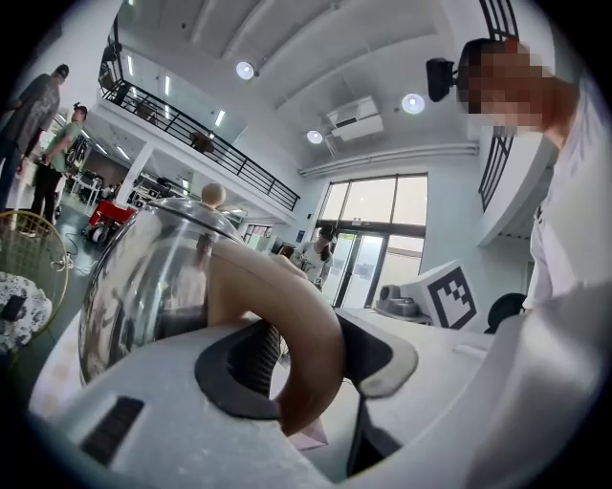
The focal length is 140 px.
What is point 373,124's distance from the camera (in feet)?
10.601

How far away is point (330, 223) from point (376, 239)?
168.9cm

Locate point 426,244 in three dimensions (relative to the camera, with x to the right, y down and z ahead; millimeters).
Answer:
(2806, 49, 2829)

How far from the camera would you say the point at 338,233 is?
15.279 feet

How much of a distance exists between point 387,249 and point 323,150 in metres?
4.834

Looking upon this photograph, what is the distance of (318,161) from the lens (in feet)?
18.944

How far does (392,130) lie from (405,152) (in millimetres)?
1017

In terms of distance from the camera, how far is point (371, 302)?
335.5cm

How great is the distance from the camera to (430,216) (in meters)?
2.893

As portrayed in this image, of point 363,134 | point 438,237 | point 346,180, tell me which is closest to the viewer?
point 438,237

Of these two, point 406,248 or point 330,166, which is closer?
point 406,248

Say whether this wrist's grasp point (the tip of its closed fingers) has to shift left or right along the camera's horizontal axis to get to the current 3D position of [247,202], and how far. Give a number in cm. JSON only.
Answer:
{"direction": "left", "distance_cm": 216.3}

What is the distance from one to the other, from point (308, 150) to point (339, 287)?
5.822 meters

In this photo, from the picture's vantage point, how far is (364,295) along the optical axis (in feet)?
11.558

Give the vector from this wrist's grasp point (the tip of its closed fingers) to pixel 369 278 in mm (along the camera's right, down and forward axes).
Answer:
(1670, 921, 3493)

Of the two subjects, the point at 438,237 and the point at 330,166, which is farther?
the point at 330,166

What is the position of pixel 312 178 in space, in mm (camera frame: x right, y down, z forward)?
(251, -2824, 6052)

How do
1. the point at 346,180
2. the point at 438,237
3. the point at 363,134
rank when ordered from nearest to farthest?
the point at 438,237 → the point at 363,134 → the point at 346,180

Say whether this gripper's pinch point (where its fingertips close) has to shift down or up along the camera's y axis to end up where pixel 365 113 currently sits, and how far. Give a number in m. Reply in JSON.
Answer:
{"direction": "up", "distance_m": 3.629}

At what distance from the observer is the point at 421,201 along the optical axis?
3.261 meters

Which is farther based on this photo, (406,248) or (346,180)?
(346,180)

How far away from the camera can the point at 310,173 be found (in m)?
5.806

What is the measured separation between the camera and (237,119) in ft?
13.916

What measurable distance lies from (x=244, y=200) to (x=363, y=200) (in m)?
4.056

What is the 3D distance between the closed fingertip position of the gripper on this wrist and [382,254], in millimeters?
4023

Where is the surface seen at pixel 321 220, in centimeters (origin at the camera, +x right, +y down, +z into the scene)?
(55.3, -79.5, 517.8)

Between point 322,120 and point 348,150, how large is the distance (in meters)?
1.474
